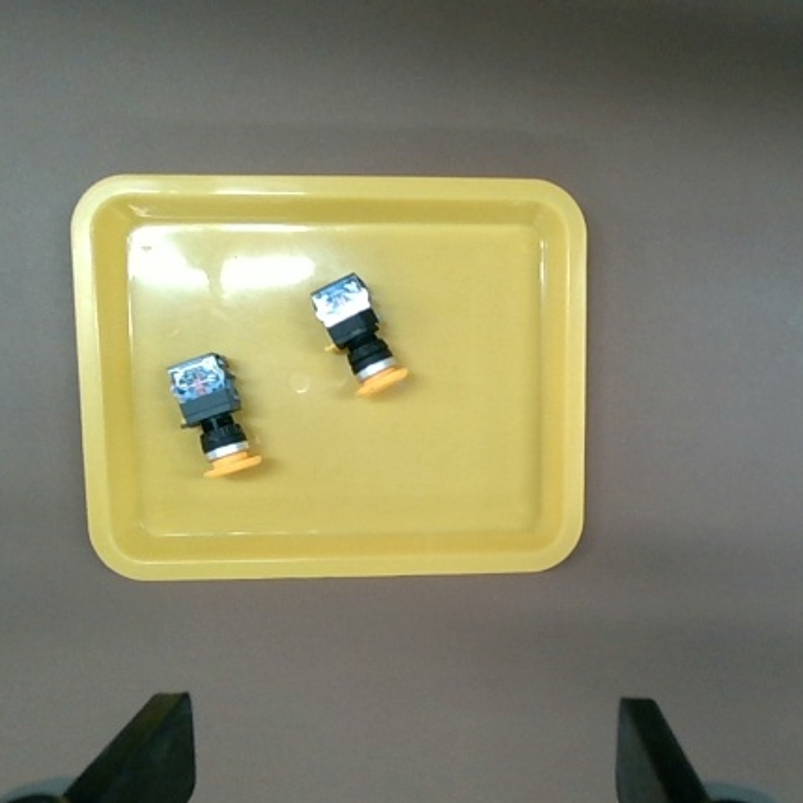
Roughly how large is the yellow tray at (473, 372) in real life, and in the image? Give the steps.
Actual size ≈ 33.5 cm
Opposite edges: (79, 378), (585, 378)
Size in pixels = 585 - 79 = 506 px
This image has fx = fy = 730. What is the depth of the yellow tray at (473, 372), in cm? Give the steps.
Distance from the camera = focal length · actual size / size in pixels = 730 · 33.5 / 506 = 48.3 cm
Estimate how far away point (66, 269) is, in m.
0.484
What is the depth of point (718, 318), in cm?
51.8
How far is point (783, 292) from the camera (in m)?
0.519
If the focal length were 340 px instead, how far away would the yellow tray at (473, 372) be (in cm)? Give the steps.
Distance from the camera = focal length · actual size / size in pixels = 340 · 33.5 / 506 = 22.5 cm
